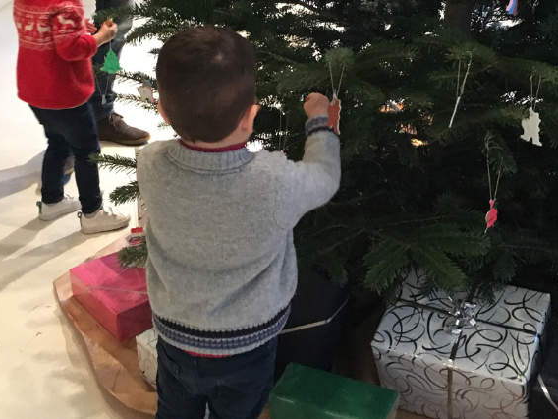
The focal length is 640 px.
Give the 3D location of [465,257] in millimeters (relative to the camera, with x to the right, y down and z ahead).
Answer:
(325, 83, 1129)

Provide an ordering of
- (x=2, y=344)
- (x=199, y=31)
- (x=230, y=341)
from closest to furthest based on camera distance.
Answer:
(x=199, y=31)
(x=230, y=341)
(x=2, y=344)

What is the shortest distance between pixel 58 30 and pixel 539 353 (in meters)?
1.33

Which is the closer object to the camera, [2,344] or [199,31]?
[199,31]

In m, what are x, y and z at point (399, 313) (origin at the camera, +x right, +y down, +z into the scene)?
(0.23, 0.20, 1.21)

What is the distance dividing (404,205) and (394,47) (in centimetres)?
37

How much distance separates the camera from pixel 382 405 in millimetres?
1091

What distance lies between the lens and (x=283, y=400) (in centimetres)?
112

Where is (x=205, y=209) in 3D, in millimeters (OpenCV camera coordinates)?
(-98, -1, 862)

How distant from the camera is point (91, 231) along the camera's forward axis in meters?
1.91

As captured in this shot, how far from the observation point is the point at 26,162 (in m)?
2.32

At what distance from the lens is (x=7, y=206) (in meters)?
2.05

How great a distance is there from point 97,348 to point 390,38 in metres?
0.91

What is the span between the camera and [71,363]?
1440 mm

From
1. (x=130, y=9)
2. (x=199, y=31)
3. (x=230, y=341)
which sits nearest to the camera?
(x=199, y=31)

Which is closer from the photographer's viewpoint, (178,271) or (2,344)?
(178,271)

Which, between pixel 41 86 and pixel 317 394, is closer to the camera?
pixel 317 394

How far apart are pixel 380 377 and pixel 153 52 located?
0.78m

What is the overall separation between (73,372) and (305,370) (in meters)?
0.56

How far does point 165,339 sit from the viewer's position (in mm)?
1012

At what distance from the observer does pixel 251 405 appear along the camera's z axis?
108 centimetres

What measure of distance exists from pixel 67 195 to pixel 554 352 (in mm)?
1504

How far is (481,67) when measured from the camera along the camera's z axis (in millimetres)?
914
